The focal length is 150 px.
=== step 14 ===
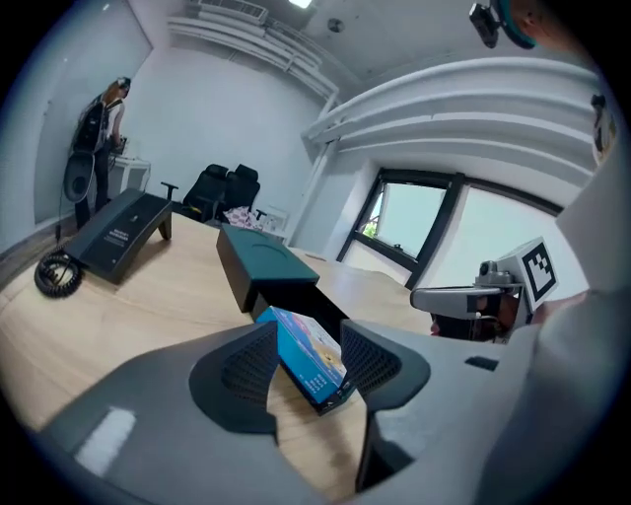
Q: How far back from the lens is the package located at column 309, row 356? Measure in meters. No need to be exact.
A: 0.1 metres
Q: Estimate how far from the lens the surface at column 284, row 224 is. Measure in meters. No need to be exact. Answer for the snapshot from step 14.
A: 2.5 metres
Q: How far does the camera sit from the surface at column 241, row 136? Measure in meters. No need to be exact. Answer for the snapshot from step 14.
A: 1.8 metres
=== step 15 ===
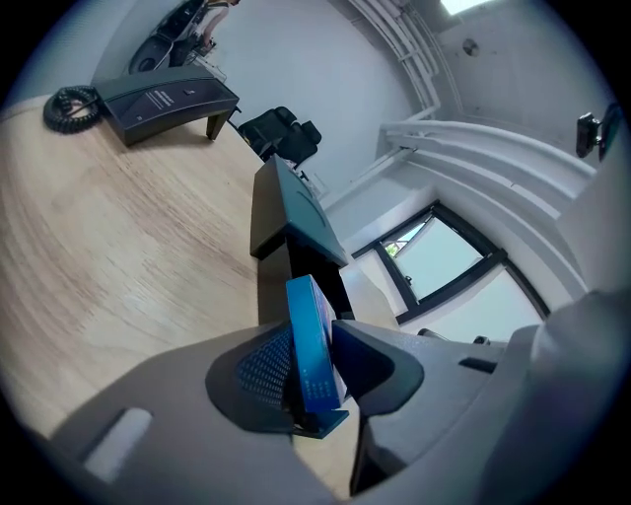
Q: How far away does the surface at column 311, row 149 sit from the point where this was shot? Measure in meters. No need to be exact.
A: 1.9 metres
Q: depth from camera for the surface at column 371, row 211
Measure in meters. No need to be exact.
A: 1.7 metres
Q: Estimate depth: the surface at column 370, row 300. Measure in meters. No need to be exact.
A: 0.6 metres
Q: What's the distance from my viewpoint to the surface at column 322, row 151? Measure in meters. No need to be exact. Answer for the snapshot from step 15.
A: 2.0 metres
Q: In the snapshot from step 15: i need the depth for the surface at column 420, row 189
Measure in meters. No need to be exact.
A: 1.4 metres
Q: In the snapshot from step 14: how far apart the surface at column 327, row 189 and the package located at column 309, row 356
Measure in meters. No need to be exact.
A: 2.2 metres
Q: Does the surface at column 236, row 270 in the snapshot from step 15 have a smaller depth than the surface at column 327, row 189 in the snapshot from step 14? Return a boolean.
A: true
